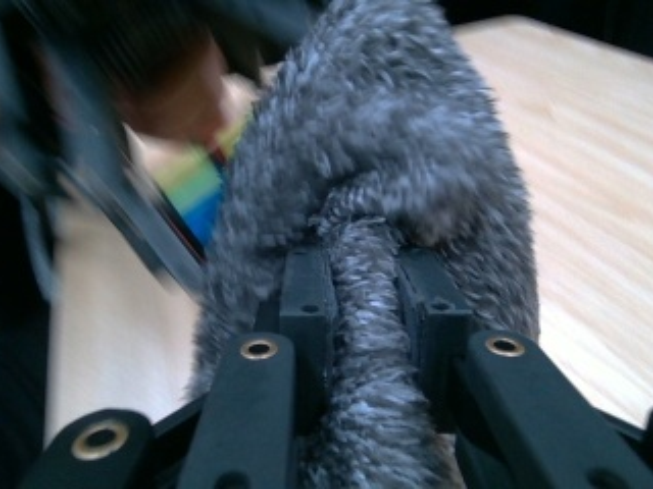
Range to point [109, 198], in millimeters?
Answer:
117 mm
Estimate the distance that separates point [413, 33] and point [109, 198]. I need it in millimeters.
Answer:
86 mm
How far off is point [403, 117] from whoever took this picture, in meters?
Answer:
0.088 m
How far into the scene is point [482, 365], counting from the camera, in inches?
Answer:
2.6 in
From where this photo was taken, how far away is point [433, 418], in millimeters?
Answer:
77 mm
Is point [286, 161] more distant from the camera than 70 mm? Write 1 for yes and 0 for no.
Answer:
1
